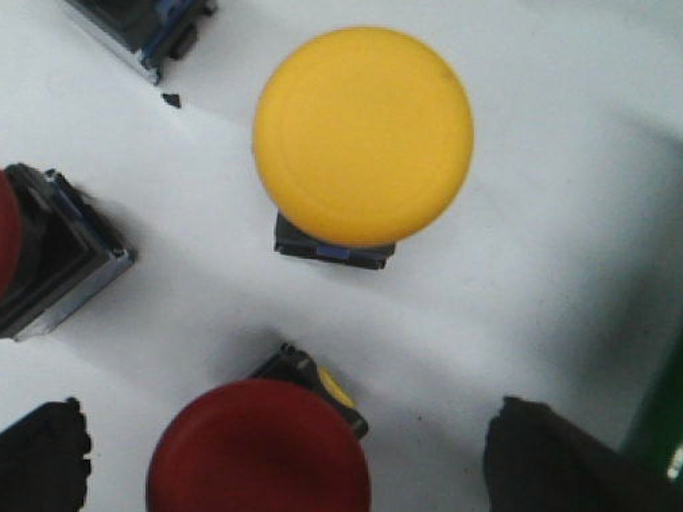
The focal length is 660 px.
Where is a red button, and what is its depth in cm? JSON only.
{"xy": [259, 474], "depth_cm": 11.3}
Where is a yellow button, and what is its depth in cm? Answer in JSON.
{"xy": [364, 131], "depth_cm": 11.2}
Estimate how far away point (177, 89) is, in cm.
18.9
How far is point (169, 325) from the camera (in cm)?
18.7
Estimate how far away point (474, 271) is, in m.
0.19
